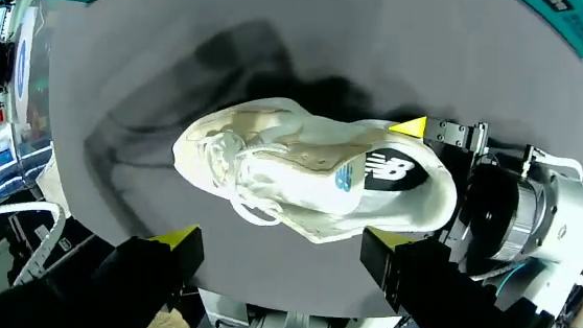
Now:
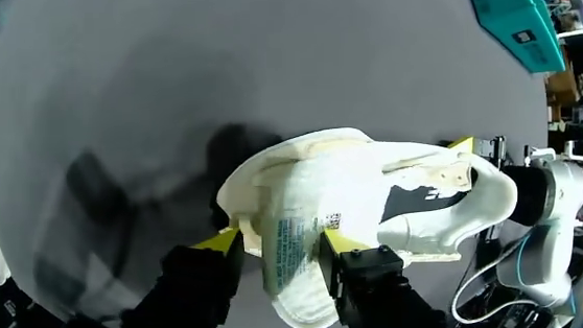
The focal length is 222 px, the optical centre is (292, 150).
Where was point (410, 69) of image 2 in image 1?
[364, 36]
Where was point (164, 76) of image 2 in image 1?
[162, 65]
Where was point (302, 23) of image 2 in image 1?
[249, 10]
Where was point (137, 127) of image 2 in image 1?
[149, 99]
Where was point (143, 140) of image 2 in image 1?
[153, 107]
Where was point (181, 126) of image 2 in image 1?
[172, 98]
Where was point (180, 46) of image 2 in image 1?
[169, 43]
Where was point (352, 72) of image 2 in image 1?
[292, 47]
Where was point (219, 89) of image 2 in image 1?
[192, 71]
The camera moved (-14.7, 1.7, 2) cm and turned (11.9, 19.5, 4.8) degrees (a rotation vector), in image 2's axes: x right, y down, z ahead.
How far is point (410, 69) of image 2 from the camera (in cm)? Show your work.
Same point in image 1: (364, 36)
Lens distortion: too large to triangulate
Depth by eye ≈ 22.3 cm
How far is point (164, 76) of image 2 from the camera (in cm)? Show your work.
Same point in image 1: (162, 65)
Lens distortion: too large to triangulate
Depth by eye ≈ 17.5 cm
